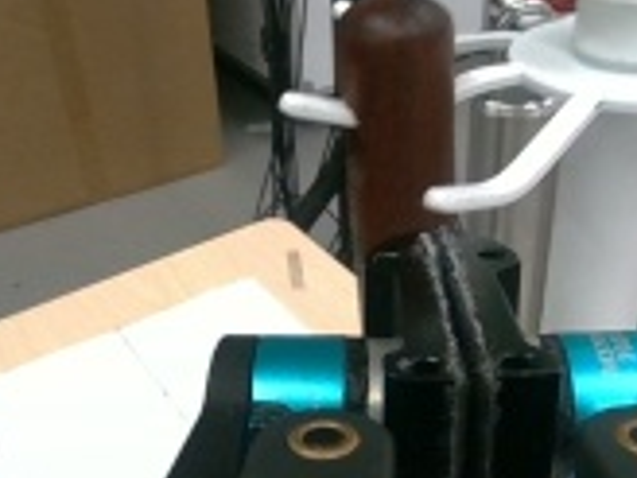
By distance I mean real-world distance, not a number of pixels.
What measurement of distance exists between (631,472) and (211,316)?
2.298 feet

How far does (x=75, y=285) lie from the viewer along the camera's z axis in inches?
73.69

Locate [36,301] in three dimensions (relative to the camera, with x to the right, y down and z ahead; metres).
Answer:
(-0.603, 0.135, 1.833)

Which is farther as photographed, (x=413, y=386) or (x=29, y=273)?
(x=29, y=273)

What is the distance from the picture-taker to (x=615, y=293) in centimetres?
15.9

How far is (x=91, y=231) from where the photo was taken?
2063 mm

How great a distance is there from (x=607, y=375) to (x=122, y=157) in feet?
7.062

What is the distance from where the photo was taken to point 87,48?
1.993 m

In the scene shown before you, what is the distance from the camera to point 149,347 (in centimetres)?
72.0

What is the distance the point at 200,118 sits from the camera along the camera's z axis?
223.6 centimetres

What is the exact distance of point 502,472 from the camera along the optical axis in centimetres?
8.0

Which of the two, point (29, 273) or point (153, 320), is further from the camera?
point (29, 273)

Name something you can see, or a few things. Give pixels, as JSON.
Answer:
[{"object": "ladle", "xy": [394, 99]}]

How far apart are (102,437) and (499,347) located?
0.598 meters

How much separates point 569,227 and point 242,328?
23.62 inches

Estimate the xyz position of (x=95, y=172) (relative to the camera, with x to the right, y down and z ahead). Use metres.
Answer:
(-0.557, -0.164, 2.146)

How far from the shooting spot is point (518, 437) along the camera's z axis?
79 mm
